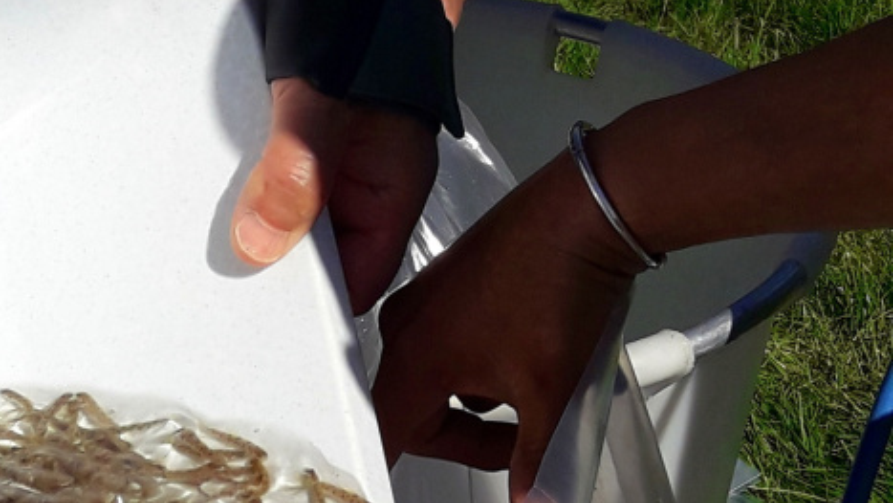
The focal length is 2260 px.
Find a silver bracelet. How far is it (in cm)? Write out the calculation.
Pixel: (603, 197)
Opposite edges: (570, 131), (649, 268)
Size in pixels = sqrt((649 - 570)**2 + (268 - 131)**2) = 158 px
Real size ~ 6.7 cm
Depth = focal length * real size / size in pixels = 2260 * 6.7 / 158 = 95.8 cm
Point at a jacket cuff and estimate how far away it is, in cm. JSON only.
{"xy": [356, 27], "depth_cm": 103.4}
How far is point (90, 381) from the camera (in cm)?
105.3
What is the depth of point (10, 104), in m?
1.130
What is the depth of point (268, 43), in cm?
102.7
